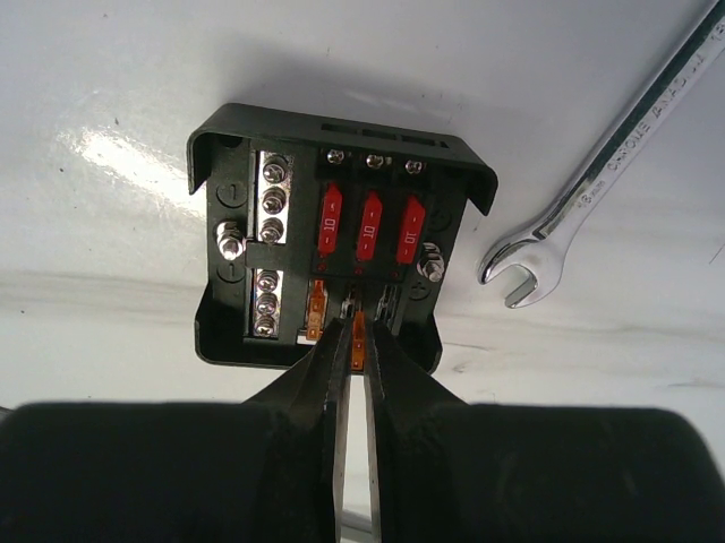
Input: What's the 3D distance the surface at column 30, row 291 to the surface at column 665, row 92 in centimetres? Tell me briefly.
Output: Best guess: 24.9 cm.
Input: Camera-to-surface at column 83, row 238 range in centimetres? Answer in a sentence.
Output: I'd say 16.7 cm.
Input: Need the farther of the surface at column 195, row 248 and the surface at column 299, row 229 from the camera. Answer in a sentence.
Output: The surface at column 195, row 248 is the more distant one.
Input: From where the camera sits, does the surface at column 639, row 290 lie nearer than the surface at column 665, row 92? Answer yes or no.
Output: no
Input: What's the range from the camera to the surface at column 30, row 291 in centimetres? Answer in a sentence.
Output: The depth is 17.7 cm.
